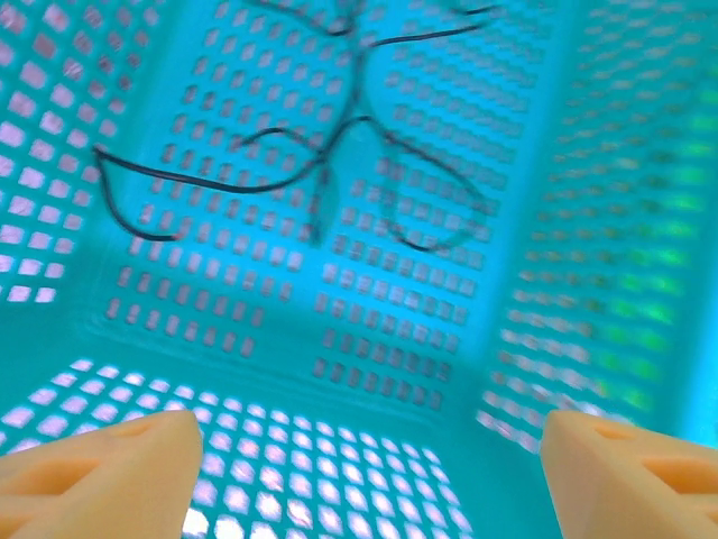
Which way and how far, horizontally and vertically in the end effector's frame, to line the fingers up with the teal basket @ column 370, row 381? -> Right by 1 millimetre, down by 76 millimetres
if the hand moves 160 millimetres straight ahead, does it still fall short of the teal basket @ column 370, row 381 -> No
